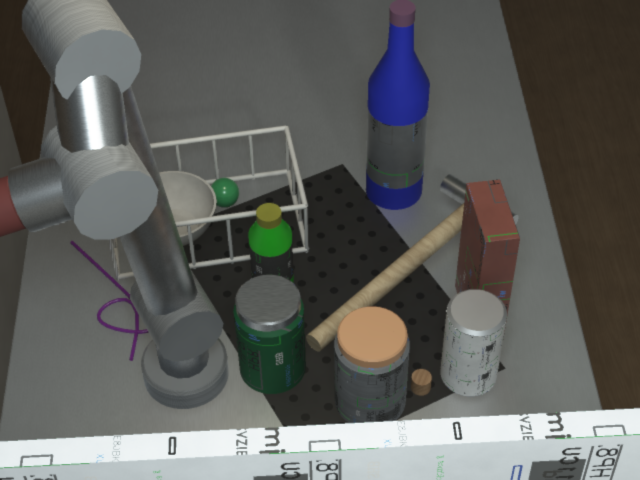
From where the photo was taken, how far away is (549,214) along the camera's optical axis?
62.18 inches

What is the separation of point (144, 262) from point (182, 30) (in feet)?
2.394

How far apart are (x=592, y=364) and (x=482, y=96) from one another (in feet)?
3.182

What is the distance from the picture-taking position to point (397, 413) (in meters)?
1.352

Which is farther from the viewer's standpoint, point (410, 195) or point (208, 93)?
point (208, 93)

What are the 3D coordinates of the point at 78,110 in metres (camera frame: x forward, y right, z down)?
(0.997, -0.201, -0.108)

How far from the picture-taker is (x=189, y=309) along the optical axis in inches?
50.21

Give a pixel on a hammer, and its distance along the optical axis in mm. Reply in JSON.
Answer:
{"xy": [398, 266], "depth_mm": 1488}

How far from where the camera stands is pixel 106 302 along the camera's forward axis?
148.9 centimetres

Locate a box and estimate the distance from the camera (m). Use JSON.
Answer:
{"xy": [487, 242], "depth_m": 1.302}

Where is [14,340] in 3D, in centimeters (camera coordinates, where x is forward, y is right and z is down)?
(145.1, -37.0, 12.2)

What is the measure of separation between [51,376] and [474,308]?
0.503 m

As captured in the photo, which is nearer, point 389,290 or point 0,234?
point 0,234

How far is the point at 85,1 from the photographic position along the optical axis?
0.994 m

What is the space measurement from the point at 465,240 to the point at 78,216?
551mm

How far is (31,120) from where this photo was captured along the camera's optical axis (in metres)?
3.049

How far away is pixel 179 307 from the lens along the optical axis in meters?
1.274

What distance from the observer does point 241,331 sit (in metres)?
1.320
